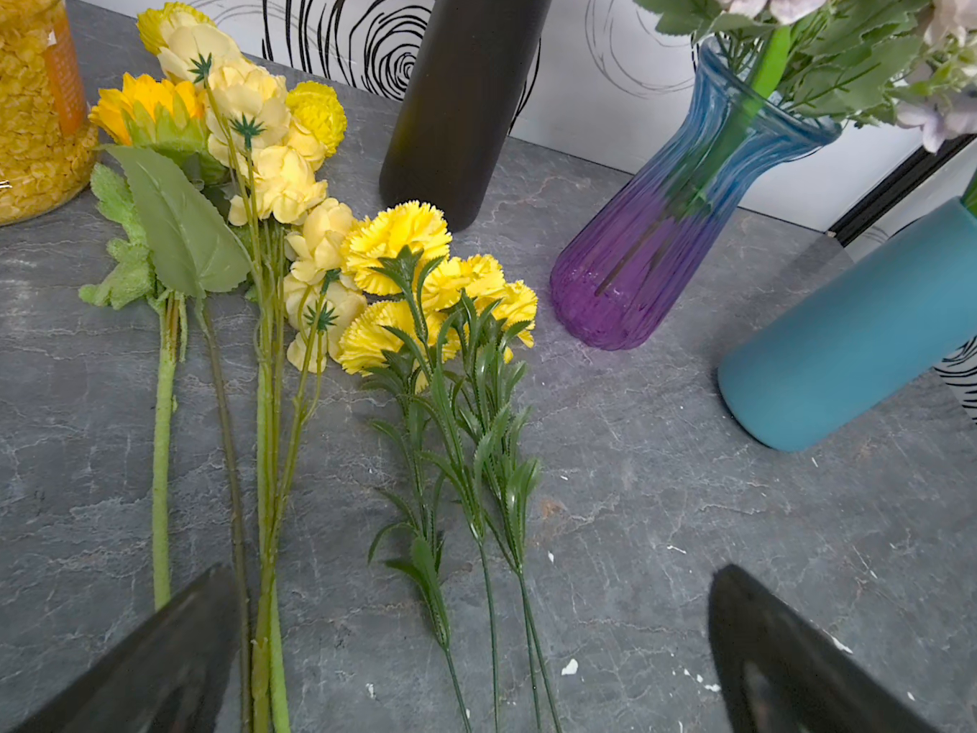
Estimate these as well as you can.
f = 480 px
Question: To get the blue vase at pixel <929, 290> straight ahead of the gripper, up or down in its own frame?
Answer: down

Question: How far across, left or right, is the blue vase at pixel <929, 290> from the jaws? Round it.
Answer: 12 in right

